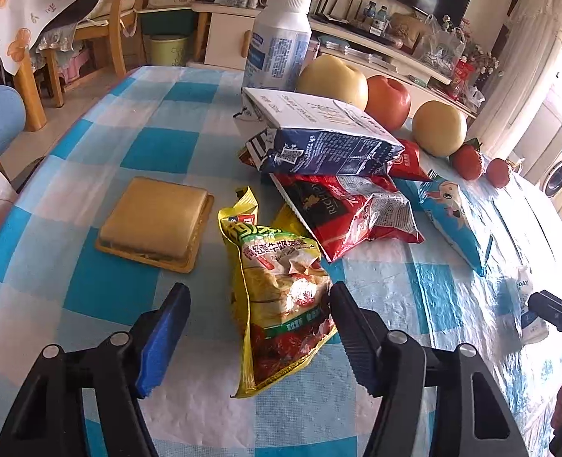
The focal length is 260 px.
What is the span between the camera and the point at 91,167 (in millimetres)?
157

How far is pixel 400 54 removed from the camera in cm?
102.7

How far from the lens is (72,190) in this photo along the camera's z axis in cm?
14.1

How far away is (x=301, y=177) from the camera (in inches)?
6.64

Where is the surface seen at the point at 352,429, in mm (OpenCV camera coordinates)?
(41, 108, 103)

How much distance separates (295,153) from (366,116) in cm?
11.1

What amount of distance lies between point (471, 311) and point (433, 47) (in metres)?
1.530

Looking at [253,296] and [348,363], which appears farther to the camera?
[348,363]

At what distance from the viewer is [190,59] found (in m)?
1.086

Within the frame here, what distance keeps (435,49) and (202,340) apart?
1660 mm

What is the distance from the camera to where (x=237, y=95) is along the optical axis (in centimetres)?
26.5

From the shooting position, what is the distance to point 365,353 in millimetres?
73

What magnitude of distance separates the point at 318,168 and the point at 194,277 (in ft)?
0.340

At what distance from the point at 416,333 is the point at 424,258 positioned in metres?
0.067

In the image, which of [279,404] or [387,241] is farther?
[387,241]

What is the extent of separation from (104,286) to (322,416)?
0.136m

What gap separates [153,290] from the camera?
123 millimetres

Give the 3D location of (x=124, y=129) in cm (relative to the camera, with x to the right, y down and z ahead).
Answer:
(-14.1, -9.0, 19.1)

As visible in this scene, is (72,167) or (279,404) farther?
(72,167)

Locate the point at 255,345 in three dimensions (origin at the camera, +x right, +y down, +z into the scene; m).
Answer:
(-0.009, 0.044, 0.090)

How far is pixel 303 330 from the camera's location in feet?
0.327

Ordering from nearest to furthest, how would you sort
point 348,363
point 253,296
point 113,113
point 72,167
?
point 253,296 → point 348,363 → point 72,167 → point 113,113

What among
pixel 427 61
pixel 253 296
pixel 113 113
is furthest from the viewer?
pixel 427 61
